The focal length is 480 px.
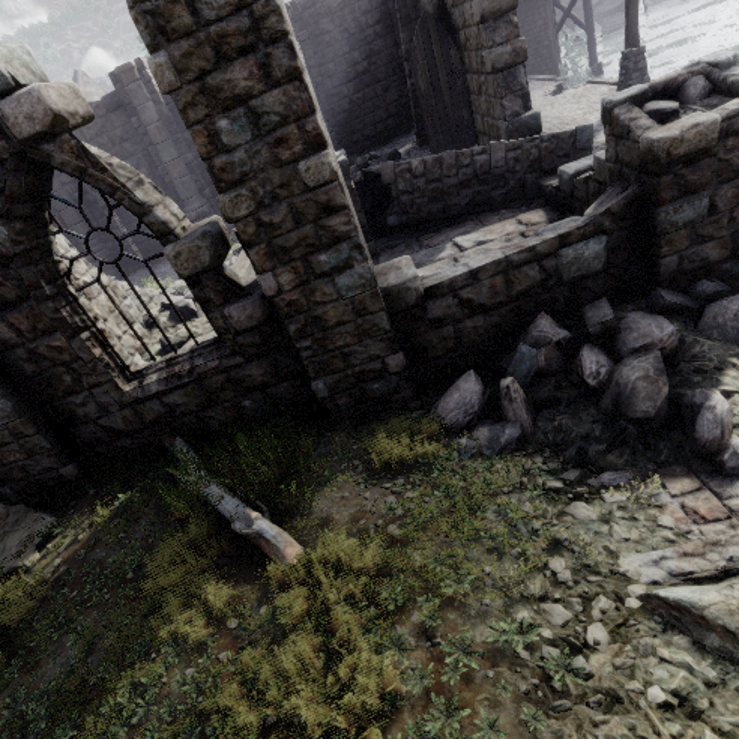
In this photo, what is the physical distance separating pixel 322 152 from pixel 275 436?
3609 millimetres

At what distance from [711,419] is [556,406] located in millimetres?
1481

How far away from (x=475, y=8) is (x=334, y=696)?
42.9 ft

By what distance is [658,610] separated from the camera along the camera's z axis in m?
3.79

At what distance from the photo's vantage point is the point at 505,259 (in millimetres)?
6505

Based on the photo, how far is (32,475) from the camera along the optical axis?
7130 millimetres

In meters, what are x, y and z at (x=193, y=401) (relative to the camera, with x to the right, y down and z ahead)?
(-2.69, 0.51, 7.14)

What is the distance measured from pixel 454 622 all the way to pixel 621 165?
597 centimetres

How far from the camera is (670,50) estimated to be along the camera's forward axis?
30.5 m

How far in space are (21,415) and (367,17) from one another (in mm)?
21423

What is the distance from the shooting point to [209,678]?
13.0 ft

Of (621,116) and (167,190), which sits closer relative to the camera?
(621,116)

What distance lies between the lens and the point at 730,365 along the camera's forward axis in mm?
5543

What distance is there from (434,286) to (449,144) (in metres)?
11.2

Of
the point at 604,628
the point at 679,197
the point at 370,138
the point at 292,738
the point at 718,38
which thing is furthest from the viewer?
the point at 718,38

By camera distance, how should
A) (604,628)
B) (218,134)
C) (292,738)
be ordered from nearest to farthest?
1. (292,738)
2. (604,628)
3. (218,134)

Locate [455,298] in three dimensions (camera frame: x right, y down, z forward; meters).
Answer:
(1.15, -0.94, 6.72)

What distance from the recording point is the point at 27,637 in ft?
16.4

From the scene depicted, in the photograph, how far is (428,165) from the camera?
435 inches

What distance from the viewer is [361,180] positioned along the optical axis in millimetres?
11928

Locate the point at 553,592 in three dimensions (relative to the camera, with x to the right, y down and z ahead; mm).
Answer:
(1584, 1940, 4097)

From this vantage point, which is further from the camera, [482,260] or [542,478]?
[482,260]

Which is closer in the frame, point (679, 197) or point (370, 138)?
point (679, 197)
